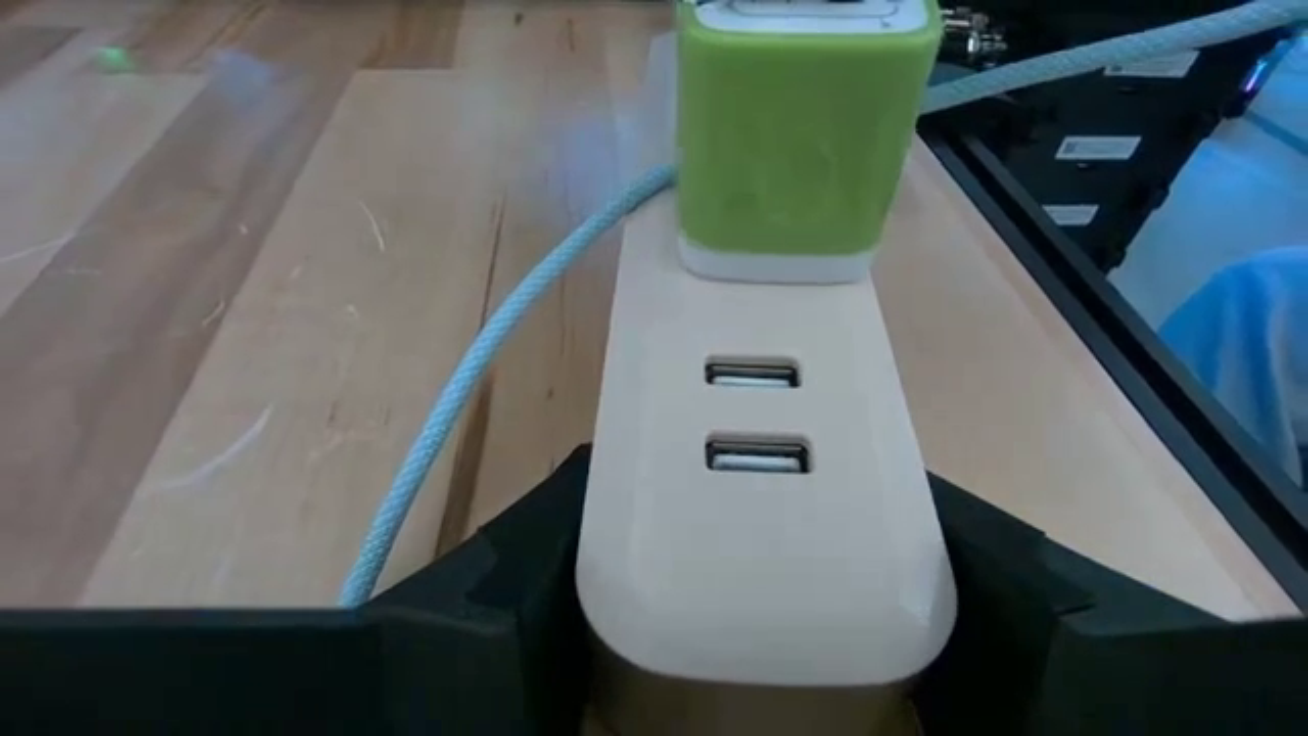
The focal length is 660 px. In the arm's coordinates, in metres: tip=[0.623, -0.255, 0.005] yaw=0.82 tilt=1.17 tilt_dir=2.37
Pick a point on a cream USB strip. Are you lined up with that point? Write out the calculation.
Cream USB strip: pixel (761, 491)
Going straight down, the gripper lands at: (720, 491)
Offset right in the picture ≈ 0.002 m
Offset up in the picture ≈ -0.018 m
Picture right, in the arm's axes = (cos(yaw), sin(yaw)) = (cos(0.82), sin(0.82)) = (0.682, 0.731)
Picture up, in the arm's axes = (-sin(yaw), cos(yaw)) = (-0.731, 0.682)
Move = offset right × picture right + offset up × picture up = 0.002 × (0.682, 0.731) + (-0.018) × (-0.731, 0.682) = (0.015, -0.011) m
Target = tip + move = (0.623, -0.255) + (0.015, -0.011) = (0.638, -0.266) m
Length of the move = √(0.015² + (-0.011)²) = 0.019 m
Lined up (within 0.02 m)? 0.019 < 0.02, so yes
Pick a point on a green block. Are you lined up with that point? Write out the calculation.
Green block: pixel (804, 125)
Going straight down, the gripper lands at: (720, 491)
Offset right in the picture ≈ 0.008 m
Offset up in the picture ≈ 0.025 m
Picture right, in the arm's axes = (cos(yaw), sin(yaw)) = (cos(0.82), sin(0.82)) = (0.682, 0.731)
Picture up, in the arm's axes = (-sin(yaw), cos(yaw)) = (-0.731, 0.682)
Move = offset right × picture right + offset up × picture up = 0.008 × (0.682, 0.731) + 0.025 × (-0.731, 0.682) = (-0.013, 0.023) m
Target = tip + move = (0.623, -0.255) + (-0.013, 0.023) = (0.610, -0.232) m
Length of the move = √((-0.013)² + 0.023²) = 0.026 m
Lined up (within 0.02 m)? 0.026 ≥ 0.02, so no
